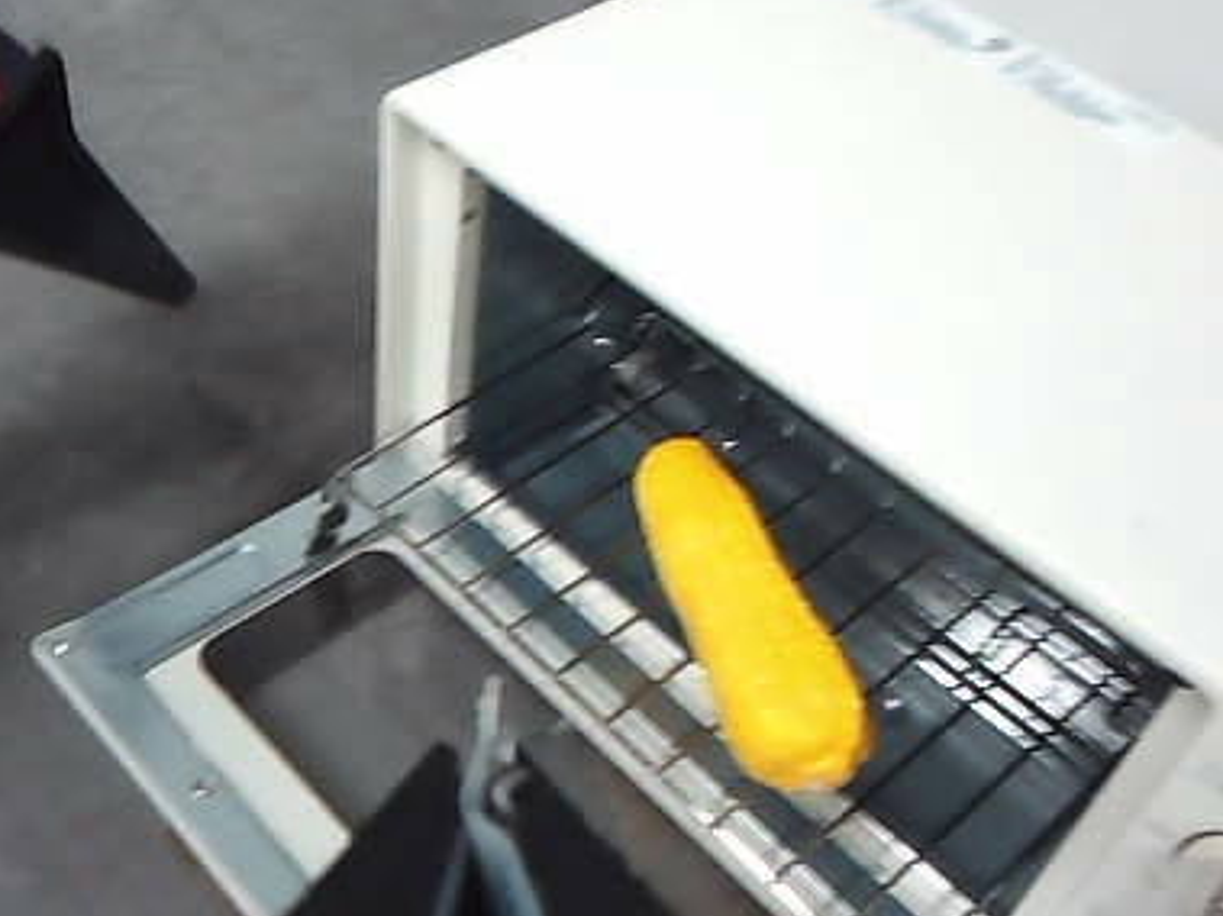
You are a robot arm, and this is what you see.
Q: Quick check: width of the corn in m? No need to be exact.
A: approx. 0.04 metres
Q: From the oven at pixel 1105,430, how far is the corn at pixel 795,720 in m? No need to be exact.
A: approx. 0.12 metres
